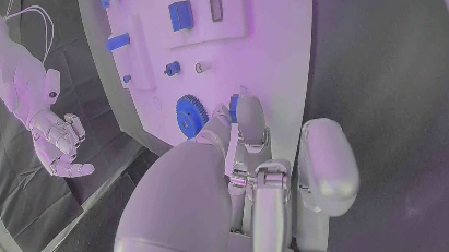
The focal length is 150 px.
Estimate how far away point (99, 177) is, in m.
1.058
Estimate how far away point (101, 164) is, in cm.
108.1
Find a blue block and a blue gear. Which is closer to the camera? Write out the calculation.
Blue block: pixel (180, 13), depth ≈ 11.5 cm
Blue gear: pixel (191, 115), depth ≈ 18.9 cm
Compare the depths: 11.5 < 18.9
Answer: blue block
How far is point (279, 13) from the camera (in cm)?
8.7
